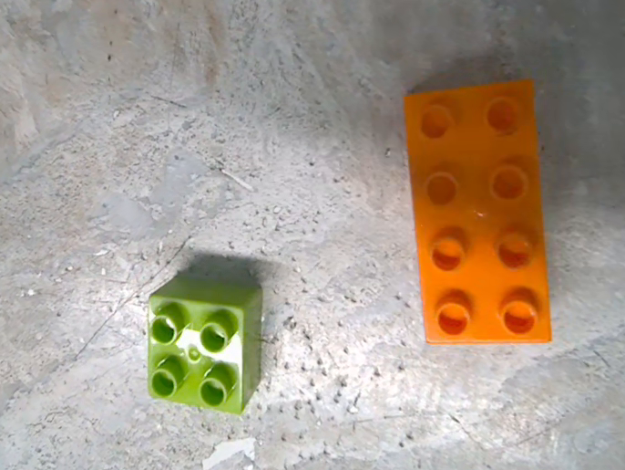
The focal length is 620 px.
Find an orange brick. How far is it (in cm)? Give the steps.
Location: (472, 129)
Opposite edges: (468, 89), (489, 342)
Span in the image = sqrt((489 - 468)^2 + (342 - 89)^2) = 254 px
True span ≈ 6.3 cm
Depth = focal length * true span / span in the image = 620 * 6.3 / 254 = 15.4 cm
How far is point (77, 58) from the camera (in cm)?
21.1
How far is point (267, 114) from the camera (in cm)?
19.5
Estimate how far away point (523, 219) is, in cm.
15.9
